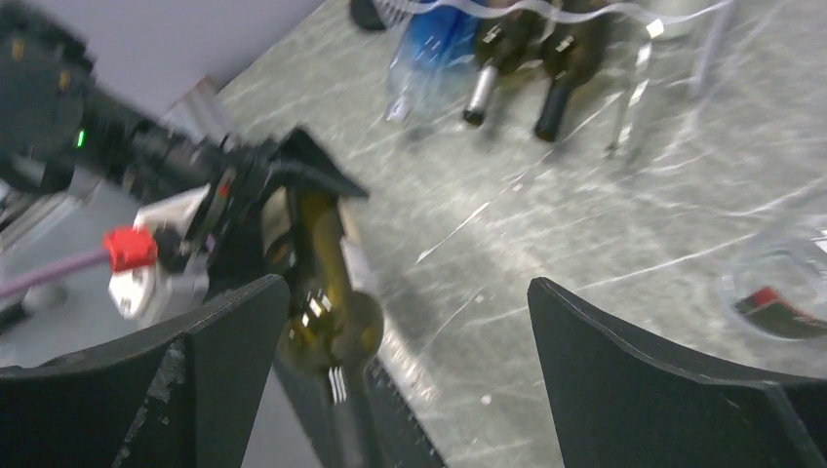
How far in front of the end effector tip, along its axis, is the wine bottle seen at (332,335) (cm)? A rough figure will do. Answer in a sentence. Answer: The wine bottle seen at (332,335) is 4 cm ahead.
Is the gripper currently to the right of the wine bottle seen at (332,335), so that it must move left? Answer: yep
